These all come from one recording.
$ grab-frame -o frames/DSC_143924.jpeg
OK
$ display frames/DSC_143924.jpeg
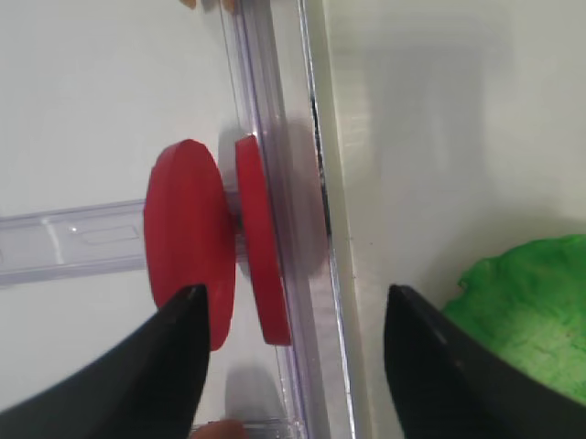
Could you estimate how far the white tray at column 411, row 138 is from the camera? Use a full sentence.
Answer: The white tray at column 411, row 138 is at a depth of 20.7 cm.
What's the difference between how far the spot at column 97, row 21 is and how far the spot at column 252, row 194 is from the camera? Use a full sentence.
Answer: The spot at column 97, row 21 is more remote from the camera than the spot at column 252, row 194 by 6.7 cm.
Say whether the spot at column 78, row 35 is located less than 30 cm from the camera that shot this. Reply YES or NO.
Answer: YES
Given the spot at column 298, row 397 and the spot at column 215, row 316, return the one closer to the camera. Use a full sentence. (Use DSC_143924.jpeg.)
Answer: Comparing the spot at column 298, row 397 and the spot at column 215, row 316, the smaller distance from the camera belongs to the spot at column 215, row 316.
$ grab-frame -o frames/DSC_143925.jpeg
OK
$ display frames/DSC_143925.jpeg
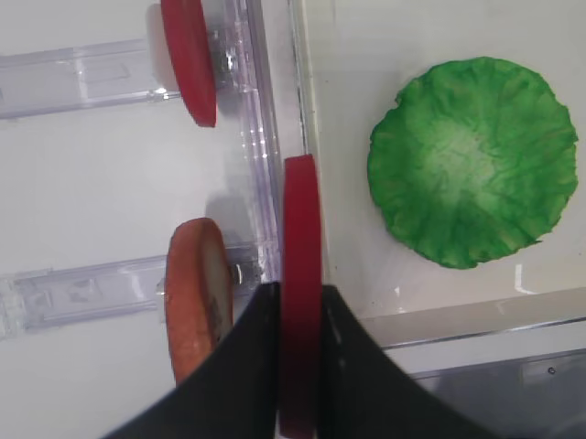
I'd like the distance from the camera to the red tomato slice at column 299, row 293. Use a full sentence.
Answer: The distance between the lens and the red tomato slice at column 299, row 293 is 9.6 cm.
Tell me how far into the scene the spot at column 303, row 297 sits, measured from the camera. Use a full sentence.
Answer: Looking through the camera, the spot at column 303, row 297 is about 9.6 cm away.
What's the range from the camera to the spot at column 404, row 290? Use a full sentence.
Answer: From the lens, the spot at column 404, row 290 is about 29.4 cm away.
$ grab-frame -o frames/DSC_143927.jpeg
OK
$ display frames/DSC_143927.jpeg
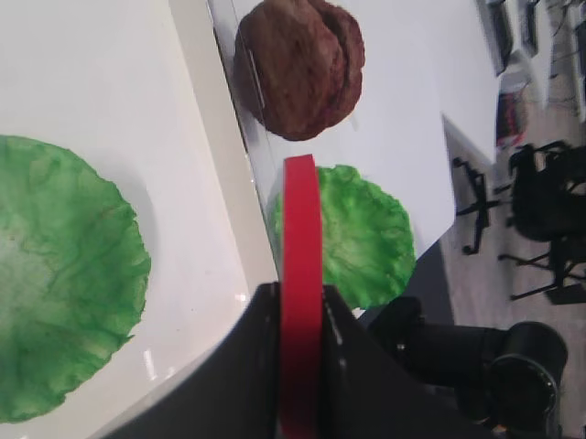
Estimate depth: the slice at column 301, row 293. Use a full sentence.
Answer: The scene depth at the slice at column 301, row 293 is 9.3 cm.
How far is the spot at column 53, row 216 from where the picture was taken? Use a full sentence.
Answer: The picture puts the spot at column 53, row 216 at a depth of 20.6 cm.
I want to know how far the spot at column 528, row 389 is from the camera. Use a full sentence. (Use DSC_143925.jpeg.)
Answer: The spot at column 528, row 389 appears at a camera distance of 30.8 cm.
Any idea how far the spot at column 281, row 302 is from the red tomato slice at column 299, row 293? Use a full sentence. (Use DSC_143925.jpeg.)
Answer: A straight line from the spot at column 281, row 302 to the red tomato slice at column 299, row 293 would be 0.5 cm long.
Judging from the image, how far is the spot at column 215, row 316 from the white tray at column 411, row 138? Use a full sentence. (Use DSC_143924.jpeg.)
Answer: Going straight from the spot at column 215, row 316 to the white tray at column 411, row 138 covers 11.8 cm.
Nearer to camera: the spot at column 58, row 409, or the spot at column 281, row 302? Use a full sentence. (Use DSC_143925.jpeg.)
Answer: When the spot at column 58, row 409 and the spot at column 281, row 302 are compared by distance to the camera, the closer is the spot at column 281, row 302.
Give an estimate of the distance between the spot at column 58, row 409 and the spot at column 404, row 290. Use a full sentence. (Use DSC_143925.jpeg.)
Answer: The spot at column 58, row 409 and the spot at column 404, row 290 are 23.8 cm apart.
